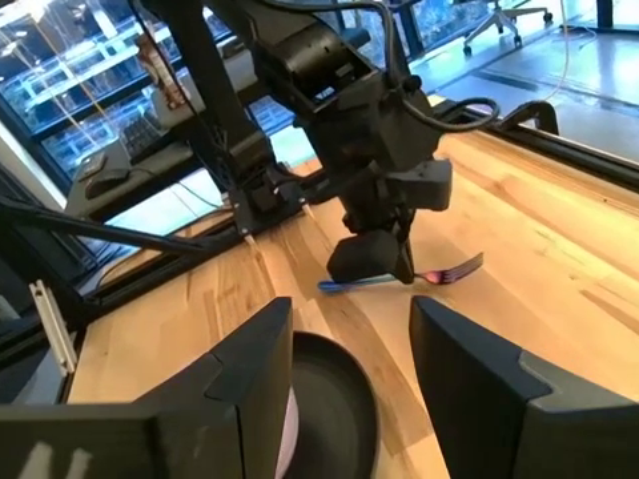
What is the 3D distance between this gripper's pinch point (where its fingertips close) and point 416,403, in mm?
303

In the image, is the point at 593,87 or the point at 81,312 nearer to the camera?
the point at 81,312

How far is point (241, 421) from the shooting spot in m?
0.058

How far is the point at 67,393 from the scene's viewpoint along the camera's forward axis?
588 mm

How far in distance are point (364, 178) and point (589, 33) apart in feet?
11.529

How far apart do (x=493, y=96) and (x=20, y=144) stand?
11.340 feet

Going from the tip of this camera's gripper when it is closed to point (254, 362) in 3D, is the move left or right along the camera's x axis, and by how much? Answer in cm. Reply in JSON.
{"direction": "left", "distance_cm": 2.0}

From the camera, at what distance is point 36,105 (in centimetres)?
329.8

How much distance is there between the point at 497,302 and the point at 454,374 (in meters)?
0.381

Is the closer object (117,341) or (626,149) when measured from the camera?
(117,341)

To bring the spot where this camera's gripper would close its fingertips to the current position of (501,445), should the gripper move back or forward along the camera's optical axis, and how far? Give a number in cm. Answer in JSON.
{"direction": "back", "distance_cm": 4.5}

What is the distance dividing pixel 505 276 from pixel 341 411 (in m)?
0.219

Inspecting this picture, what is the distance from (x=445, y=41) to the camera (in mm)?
3655

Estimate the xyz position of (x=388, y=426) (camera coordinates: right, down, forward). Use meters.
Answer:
(0.059, 0.161, 0.369)

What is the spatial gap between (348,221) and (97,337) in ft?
1.554

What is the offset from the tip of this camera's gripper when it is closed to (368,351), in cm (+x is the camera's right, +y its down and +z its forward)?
(4.0, 9.6, 33.2)

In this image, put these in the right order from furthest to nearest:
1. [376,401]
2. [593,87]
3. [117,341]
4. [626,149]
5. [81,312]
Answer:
1. [593,87]
2. [626,149]
3. [81,312]
4. [117,341]
5. [376,401]

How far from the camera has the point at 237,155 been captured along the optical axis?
2.109 ft

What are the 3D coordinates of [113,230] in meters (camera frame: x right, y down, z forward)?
(-0.325, -0.014, 0.676)

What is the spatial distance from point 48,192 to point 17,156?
317mm

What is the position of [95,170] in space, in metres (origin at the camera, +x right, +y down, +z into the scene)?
(-0.636, -0.194, 1.210)

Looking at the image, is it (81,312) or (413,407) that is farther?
(81,312)

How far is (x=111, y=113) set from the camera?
11.345ft

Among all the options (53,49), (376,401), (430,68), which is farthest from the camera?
(430,68)

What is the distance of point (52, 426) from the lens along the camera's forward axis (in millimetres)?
34

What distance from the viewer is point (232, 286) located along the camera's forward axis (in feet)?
2.084

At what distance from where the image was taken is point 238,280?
0.640 metres
